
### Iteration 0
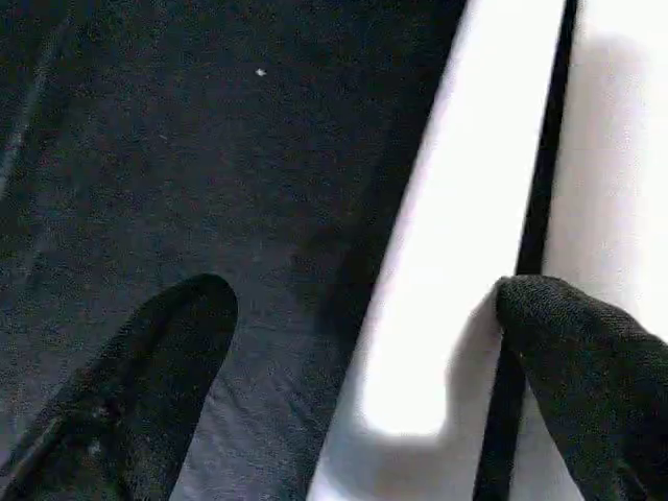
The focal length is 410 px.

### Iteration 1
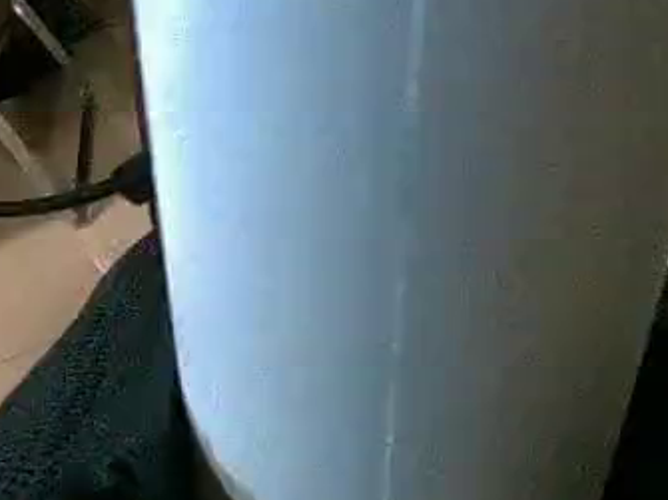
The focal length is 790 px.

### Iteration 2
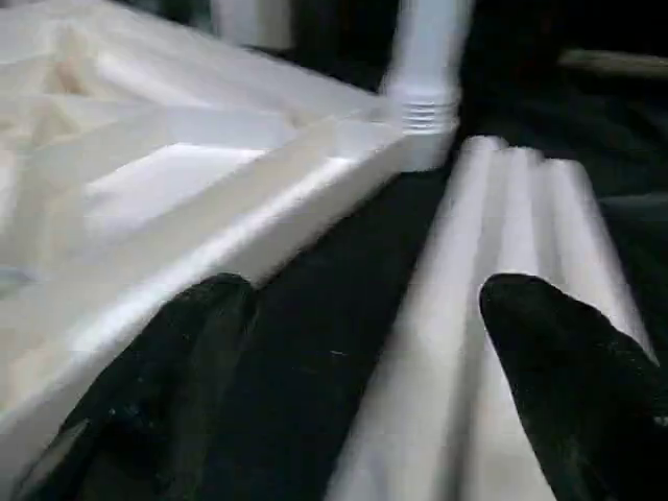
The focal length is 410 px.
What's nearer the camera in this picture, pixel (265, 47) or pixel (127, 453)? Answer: Pixel (127, 453).
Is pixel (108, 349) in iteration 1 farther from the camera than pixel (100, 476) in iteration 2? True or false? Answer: True.
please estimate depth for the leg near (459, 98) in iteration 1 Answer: 4.8 centimeters.
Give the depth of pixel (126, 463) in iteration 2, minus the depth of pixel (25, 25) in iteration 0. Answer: -12.7 centimeters.
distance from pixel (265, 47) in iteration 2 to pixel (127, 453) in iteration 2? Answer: 59.7 centimeters.
